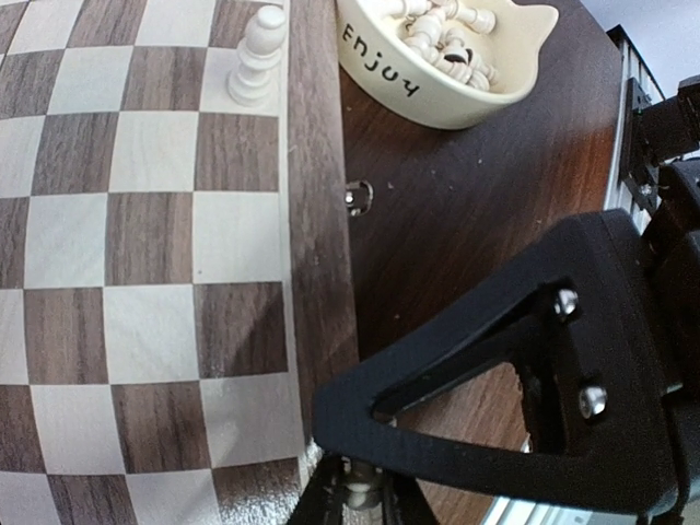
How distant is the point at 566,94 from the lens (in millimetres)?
256

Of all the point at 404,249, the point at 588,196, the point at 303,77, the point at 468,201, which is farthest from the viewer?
the point at 588,196

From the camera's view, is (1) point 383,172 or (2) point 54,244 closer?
(2) point 54,244

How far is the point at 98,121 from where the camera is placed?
0.322 ft

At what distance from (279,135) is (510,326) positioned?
0.101 metres

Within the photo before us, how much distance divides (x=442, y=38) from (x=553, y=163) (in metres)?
0.119

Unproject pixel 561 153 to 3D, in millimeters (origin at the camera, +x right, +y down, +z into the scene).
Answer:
(150, -89, 237)

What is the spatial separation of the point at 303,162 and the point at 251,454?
10.4 cm

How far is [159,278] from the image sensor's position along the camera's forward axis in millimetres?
104

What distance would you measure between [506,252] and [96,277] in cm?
19.6

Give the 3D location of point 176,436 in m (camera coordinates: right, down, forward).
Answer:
(-0.059, 0.052, 0.100)

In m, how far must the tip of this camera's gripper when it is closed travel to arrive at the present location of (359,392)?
0.027

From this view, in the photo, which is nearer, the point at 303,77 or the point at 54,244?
the point at 54,244

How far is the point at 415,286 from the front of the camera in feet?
0.559

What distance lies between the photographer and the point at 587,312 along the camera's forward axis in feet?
0.214

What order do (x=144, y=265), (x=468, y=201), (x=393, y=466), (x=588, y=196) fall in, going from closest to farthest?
(x=393, y=466)
(x=144, y=265)
(x=468, y=201)
(x=588, y=196)

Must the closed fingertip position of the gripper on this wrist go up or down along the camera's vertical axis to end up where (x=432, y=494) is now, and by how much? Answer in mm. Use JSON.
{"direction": "down", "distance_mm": 60}

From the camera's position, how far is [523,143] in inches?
8.58

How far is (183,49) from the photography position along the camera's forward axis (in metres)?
0.113

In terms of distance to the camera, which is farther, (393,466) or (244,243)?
(244,243)

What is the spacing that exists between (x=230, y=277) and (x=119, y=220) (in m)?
0.042

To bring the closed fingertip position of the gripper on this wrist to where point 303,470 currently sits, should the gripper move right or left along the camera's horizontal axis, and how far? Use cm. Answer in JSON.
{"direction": "left", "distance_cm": 2.1}

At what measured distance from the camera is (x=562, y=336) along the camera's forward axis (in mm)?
70

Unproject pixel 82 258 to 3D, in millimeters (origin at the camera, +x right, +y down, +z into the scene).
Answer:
(-88, -5, 94)

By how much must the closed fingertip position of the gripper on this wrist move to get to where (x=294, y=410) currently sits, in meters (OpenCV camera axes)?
(-0.023, -0.006, 0.024)

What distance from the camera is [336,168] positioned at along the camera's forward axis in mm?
134

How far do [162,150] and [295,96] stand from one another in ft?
0.179
